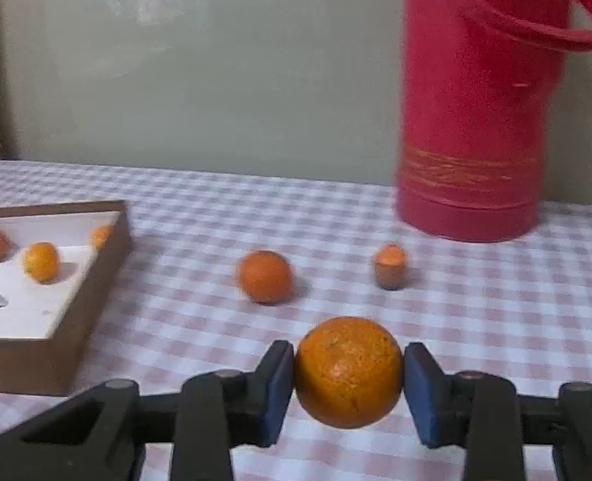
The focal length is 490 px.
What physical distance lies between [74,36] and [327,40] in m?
0.400

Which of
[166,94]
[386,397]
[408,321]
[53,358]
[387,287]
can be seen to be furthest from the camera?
[166,94]

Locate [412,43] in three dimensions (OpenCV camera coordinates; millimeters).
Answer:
(103, -180, 422)

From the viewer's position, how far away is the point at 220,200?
55.5 centimetres

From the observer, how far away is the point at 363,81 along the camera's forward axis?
0.562m

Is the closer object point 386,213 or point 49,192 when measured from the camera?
point 386,213

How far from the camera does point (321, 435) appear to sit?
257 mm

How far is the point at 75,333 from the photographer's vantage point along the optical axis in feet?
1.012

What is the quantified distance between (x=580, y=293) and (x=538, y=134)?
15.4cm

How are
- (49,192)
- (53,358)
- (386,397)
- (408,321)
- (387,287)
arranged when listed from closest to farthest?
1. (386,397)
2. (53,358)
3. (408,321)
4. (387,287)
5. (49,192)

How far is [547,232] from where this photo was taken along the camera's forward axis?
0.450 metres

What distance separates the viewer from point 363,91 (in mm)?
568

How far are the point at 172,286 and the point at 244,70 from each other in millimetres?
324

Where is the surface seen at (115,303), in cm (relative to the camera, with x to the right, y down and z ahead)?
(-14.5, 5.0, 38.0)

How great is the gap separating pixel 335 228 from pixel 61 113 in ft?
1.724

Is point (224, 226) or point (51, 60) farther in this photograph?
point (51, 60)

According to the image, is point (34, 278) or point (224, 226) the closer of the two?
point (34, 278)

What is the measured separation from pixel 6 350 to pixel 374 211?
1.217ft

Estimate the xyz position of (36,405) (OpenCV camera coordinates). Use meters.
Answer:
(-0.168, 0.104, 0.275)

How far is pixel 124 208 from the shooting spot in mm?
448

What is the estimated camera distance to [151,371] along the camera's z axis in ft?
1.012

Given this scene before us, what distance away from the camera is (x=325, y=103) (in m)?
0.588

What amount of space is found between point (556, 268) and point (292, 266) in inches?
9.05
